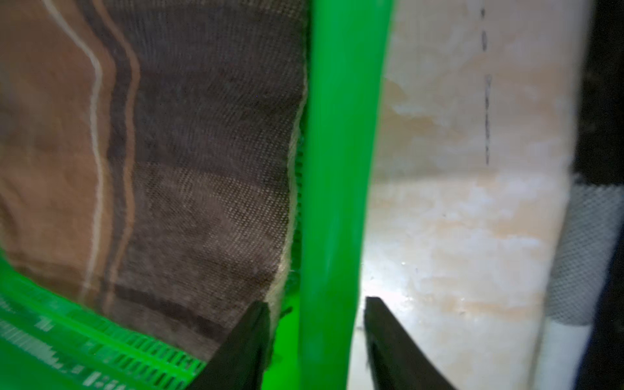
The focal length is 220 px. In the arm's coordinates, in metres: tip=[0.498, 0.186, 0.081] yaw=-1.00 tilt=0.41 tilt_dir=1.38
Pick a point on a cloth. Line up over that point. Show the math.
Cloth: pixel (152, 95)
Where the gripper would land: (339, 252)
Error right in the picture ≈ -0.096 m
Error up in the picture ≈ 0.094 m
Picture right, in the arm's axes = (cos(yaw), sin(yaw)) = (cos(-1.00), sin(-1.00)) = (0.540, -0.841)
Picture up, in the arm's axes = (-sin(yaw), cos(yaw)) = (0.841, 0.540)
Move = error right × picture right + error up × picture up = -0.096 × (0.540, -0.841) + 0.094 × (0.841, 0.540) = (0.027, 0.131) m
New position = tip + move = (0.498, 0.186) + (0.027, 0.131) = (0.525, 0.317) m
Length of the move = √(0.027² + 0.131²) = 0.134 m
Lined up to begin with (within 0.02 m)? 0.134 ≥ 0.02, so no
